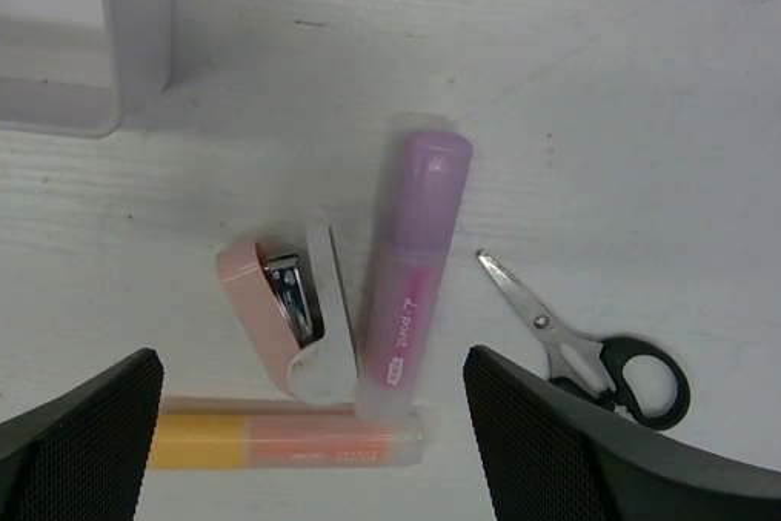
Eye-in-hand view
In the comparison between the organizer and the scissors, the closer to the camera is the organizer.
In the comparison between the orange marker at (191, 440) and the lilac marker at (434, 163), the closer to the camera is the lilac marker.
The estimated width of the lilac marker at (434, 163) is 2.3 cm.
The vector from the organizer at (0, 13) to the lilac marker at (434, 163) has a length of 14.8 cm.
